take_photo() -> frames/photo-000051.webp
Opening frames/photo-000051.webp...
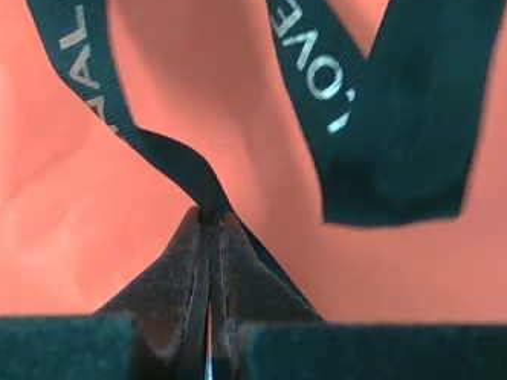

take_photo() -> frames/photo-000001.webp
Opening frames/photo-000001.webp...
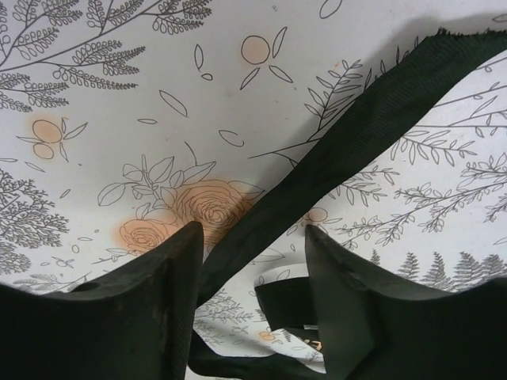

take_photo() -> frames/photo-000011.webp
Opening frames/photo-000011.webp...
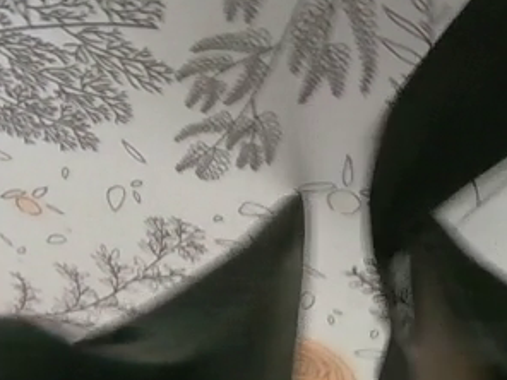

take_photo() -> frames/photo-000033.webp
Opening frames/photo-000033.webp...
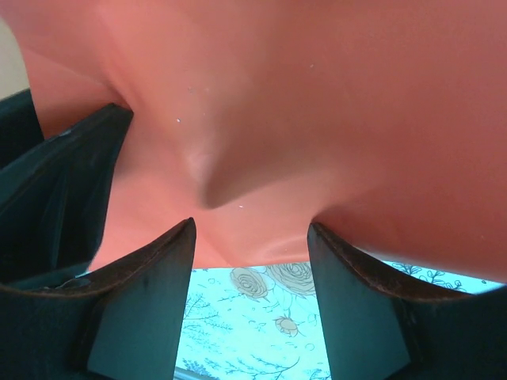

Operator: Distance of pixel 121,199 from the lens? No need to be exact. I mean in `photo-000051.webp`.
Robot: 175 mm from the camera.
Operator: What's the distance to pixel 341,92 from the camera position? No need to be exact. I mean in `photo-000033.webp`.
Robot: Estimated at 111 mm.
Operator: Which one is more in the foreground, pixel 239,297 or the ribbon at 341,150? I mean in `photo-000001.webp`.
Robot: It's the ribbon at 341,150.
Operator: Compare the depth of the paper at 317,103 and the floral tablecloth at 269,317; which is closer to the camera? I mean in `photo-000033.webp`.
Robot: The paper is closer.
